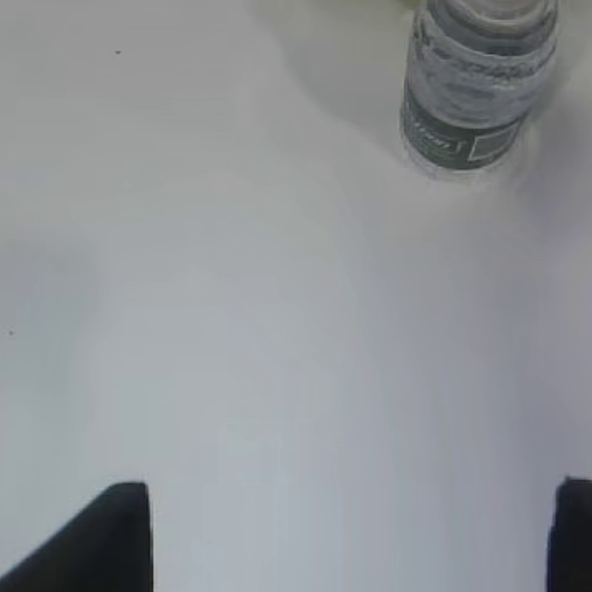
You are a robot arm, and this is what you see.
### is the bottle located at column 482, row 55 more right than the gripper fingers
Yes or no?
Yes.

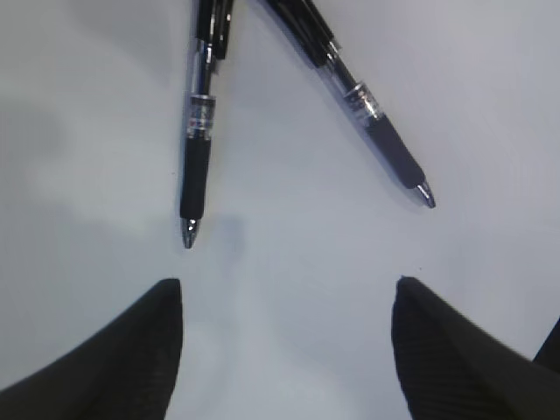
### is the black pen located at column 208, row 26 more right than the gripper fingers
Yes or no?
No.

